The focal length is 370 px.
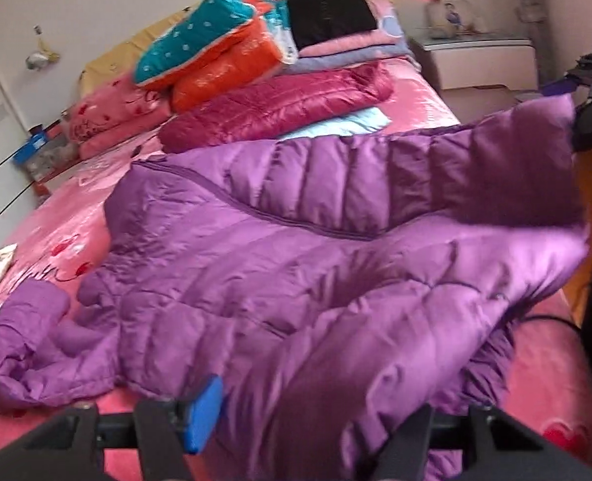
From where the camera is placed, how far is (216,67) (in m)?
1.411

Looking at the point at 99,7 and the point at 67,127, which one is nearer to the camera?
the point at 99,7

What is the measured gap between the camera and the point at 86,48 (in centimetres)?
185.3

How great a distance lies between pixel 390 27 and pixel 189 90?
905 millimetres

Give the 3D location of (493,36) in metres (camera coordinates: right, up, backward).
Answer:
(0.955, 1.036, -1.421)

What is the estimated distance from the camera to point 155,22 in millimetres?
1779

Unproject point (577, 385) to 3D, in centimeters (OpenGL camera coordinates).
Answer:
(21.4, -9.9, -20.2)

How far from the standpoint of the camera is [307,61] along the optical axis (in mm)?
1417

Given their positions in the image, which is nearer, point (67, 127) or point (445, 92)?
point (445, 92)

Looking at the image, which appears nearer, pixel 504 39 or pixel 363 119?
pixel 363 119

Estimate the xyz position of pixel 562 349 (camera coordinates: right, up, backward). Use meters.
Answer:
(0.216, -0.078, -0.232)

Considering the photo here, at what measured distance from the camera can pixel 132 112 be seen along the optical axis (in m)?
1.577

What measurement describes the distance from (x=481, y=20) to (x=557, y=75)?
49.0 cm

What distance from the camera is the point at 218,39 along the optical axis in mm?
1284

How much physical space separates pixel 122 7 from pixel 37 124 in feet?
3.731

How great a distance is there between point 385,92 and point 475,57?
1.001 meters

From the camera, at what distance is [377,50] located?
1384mm

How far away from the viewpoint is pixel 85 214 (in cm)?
92.1

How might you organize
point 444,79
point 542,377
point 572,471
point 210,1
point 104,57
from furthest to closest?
point 104,57, point 444,79, point 210,1, point 542,377, point 572,471

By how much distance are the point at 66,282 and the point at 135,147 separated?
3.216 ft

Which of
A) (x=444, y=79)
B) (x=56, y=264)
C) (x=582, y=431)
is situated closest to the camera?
(x=582, y=431)

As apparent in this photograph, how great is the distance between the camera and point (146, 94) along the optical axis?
1533mm

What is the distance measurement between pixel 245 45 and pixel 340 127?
0.895m
